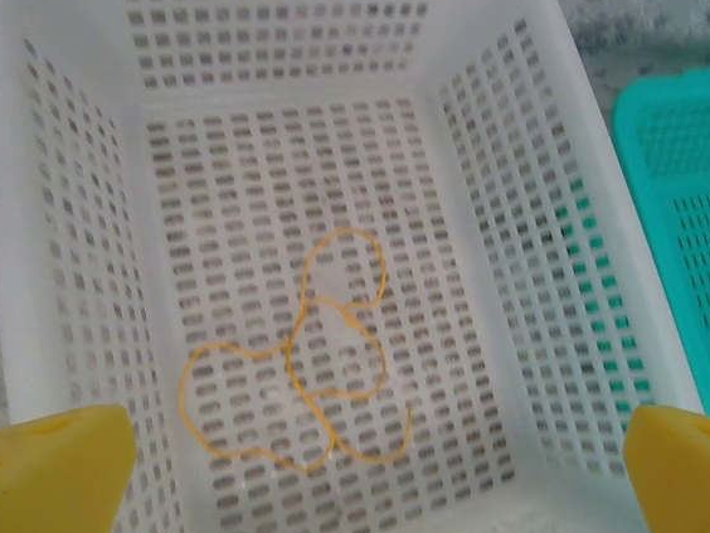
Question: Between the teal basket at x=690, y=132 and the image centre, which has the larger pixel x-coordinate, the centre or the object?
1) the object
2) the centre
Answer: 1

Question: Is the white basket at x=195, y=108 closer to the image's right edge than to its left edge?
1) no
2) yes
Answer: 1

